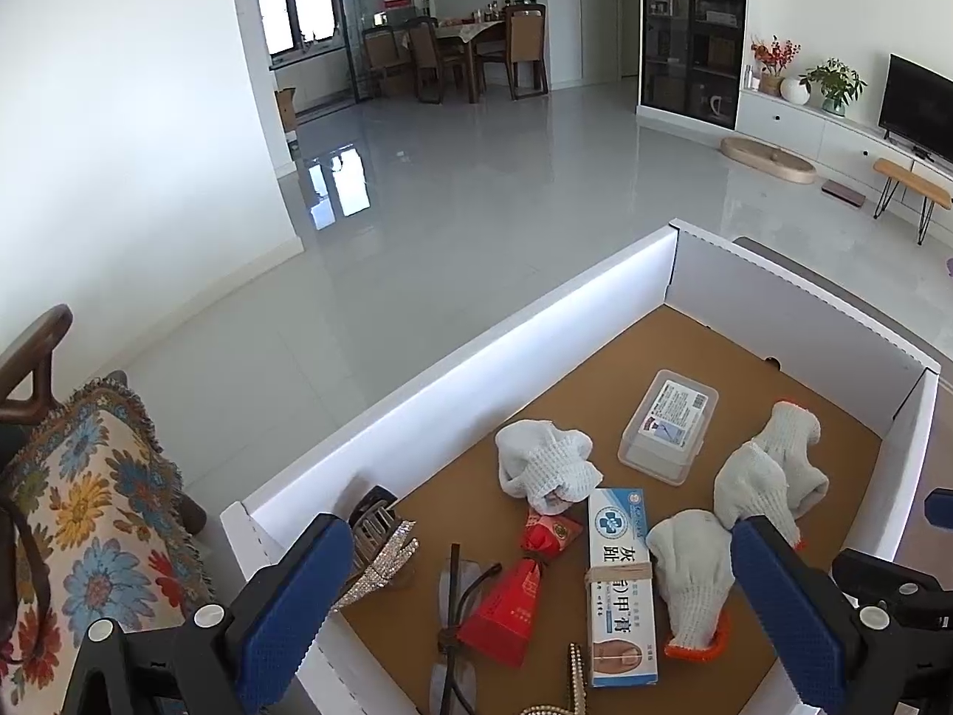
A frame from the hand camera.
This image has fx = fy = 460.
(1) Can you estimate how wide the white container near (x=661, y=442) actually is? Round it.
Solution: 5 cm
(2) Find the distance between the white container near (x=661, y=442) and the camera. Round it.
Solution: 31 cm
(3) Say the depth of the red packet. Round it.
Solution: 23 cm
